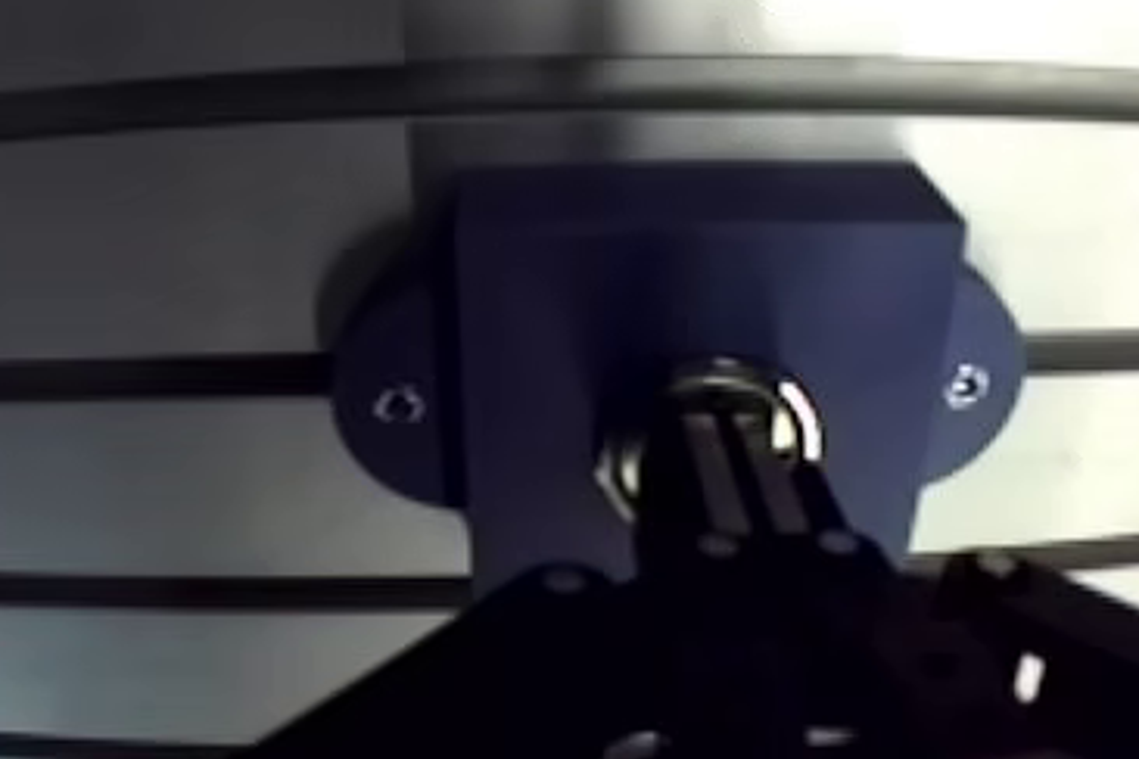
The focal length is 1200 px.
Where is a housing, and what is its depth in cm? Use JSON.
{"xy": [549, 297], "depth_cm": 17.1}
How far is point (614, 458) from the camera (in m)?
0.180
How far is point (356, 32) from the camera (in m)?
0.174
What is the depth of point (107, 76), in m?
0.176
